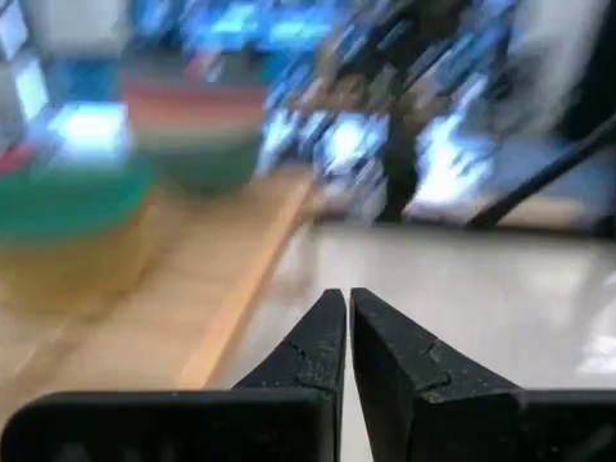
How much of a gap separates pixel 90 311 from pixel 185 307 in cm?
6.5

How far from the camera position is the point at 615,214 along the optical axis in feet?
2.445

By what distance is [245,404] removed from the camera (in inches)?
1.36

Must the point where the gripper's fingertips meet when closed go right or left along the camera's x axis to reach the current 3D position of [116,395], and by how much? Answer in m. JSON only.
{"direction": "left", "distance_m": 0.026}

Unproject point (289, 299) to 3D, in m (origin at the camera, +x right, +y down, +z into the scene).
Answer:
(-0.028, 0.102, 0.616)

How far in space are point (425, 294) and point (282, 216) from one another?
1.007ft

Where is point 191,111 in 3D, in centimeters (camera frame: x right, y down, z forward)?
(-10.2, -10.5, 36.4)

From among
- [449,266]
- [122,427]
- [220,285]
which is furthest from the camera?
[449,266]

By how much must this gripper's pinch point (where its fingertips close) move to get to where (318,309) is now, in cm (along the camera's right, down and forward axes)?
(-0.7, -0.3, -1.8)

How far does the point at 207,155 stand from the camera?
0.379 metres

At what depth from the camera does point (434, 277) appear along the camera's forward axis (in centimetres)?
68.2

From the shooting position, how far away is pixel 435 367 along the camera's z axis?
6.5cm

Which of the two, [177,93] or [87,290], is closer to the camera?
[87,290]

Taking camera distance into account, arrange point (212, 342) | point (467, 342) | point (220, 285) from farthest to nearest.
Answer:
point (467, 342)
point (220, 285)
point (212, 342)

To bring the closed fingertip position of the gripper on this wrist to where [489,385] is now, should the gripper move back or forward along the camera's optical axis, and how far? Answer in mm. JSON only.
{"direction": "back", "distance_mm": 50}

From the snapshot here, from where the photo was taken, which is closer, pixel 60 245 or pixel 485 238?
pixel 60 245

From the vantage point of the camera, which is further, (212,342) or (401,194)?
(401,194)

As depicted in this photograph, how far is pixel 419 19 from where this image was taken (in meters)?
0.437

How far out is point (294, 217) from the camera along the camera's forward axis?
44.1 centimetres

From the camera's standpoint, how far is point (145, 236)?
1.071 ft

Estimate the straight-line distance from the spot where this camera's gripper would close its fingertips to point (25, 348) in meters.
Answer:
0.233

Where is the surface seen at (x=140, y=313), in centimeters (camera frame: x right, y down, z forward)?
(-11.6, 5.7, 28.5)

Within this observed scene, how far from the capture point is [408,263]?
0.729m

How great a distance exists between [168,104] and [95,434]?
362 mm

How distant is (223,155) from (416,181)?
43.0 centimetres

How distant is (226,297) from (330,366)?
245mm

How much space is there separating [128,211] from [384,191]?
506 millimetres
